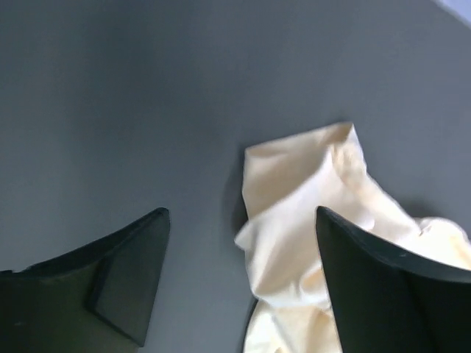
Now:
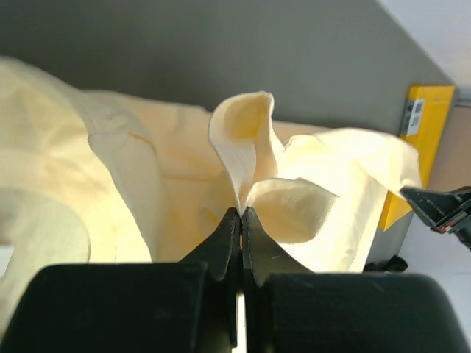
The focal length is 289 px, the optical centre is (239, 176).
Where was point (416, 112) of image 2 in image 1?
out of view
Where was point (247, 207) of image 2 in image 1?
moved
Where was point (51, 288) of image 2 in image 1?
on the gripper
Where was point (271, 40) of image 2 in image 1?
[429, 170]
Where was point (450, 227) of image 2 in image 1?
out of view
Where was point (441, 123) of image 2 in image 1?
out of view
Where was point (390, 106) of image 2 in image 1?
out of view
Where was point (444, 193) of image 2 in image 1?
out of view
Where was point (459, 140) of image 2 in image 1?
out of view
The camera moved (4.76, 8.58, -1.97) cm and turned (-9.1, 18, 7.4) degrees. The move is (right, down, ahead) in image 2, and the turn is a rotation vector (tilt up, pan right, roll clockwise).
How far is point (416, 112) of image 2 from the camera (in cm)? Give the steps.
Same point in image 1: out of view, so can't triangulate
Depth ≈ 57.3 cm
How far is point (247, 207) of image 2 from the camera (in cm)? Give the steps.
Same point in image 1: it moved, so can't triangulate
Depth ≈ 14.1 cm
